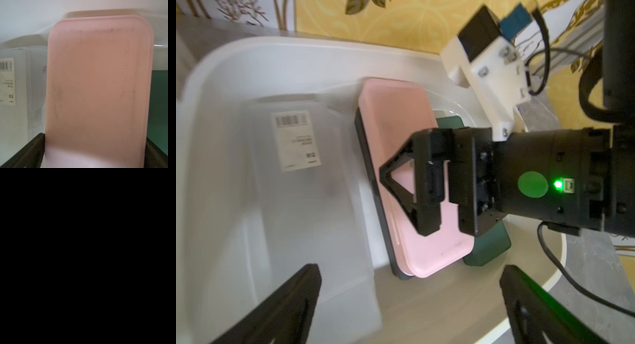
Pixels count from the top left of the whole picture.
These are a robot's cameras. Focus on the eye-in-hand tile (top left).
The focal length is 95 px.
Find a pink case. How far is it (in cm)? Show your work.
Position in the image: (97, 79)
Edge pixels: (46, 90), (149, 93)
Apparent size = sqrt((149 - 46)^2 + (93 - 90)^2) = 103 px
Actual size ≈ 9.0 cm
Distance from the camera = focal length * actual size / apparent size = 95 * 9.0 / 103 = 8.3 cm
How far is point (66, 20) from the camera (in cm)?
7.9
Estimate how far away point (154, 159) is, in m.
0.069
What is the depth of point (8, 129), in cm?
12.9
